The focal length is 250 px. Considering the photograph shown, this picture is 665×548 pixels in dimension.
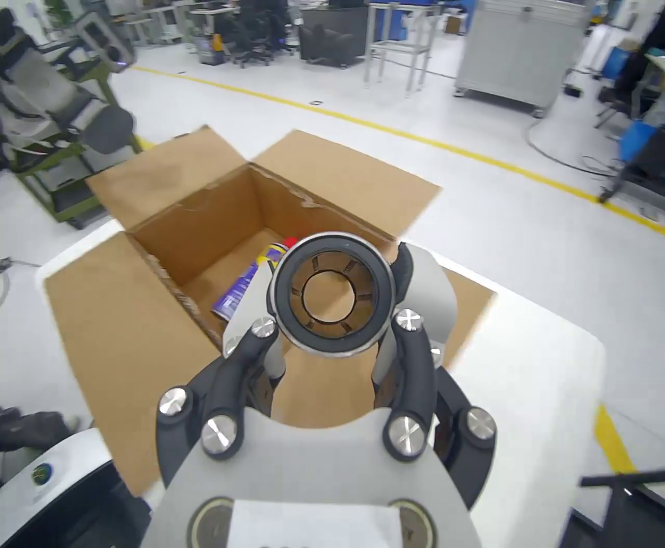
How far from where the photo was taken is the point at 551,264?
1.286m

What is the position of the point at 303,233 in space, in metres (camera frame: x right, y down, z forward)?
(-0.038, -0.059, 0.464)

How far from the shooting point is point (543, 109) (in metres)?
2.352

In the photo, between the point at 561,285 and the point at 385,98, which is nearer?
the point at 561,285

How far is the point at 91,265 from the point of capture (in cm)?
30.7

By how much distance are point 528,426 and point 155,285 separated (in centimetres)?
52.8

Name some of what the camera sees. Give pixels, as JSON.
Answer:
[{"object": "metal cylinder", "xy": [333, 294]}]

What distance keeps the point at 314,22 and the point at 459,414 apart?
16.169 feet

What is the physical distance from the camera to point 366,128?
7.583 feet

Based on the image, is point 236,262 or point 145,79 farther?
point 145,79

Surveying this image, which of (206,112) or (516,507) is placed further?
(206,112)

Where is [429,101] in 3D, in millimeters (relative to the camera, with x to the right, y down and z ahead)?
(1197, -1847, 2673)

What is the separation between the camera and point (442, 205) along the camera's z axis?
5.288 ft

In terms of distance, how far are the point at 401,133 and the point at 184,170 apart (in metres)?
2.323

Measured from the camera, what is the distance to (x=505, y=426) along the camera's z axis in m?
0.322

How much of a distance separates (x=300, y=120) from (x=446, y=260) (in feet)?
8.158

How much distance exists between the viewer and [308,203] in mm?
389

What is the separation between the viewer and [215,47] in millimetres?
3572
